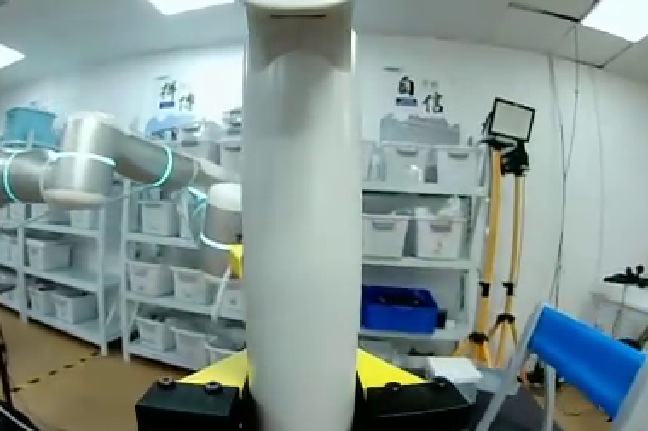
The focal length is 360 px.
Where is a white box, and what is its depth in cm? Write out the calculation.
Pixel: (384, 230)
Opposite edges: (384, 256), (387, 215)
Apparent size = √((387 − 384)² + (256 − 215)²) = 41 px
True size ≈ 22.6 cm
Depth = focal length × true size ÷ apparent size = 360 × 22.6 ÷ 41 = 198.4 cm
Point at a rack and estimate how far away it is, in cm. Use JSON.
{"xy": [87, 244], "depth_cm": 297.5}
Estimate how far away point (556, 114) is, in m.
2.274
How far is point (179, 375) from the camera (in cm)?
222.2
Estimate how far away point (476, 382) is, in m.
0.651
